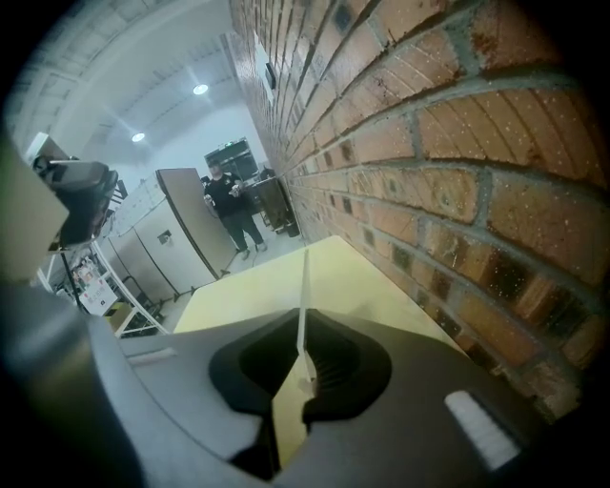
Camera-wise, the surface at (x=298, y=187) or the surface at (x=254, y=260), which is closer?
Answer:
surface at (x=298, y=187)
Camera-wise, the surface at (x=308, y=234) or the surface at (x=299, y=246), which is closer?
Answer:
surface at (x=308, y=234)
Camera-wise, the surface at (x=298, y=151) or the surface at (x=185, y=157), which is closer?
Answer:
surface at (x=298, y=151)
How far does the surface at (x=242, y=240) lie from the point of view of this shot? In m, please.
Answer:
2.47
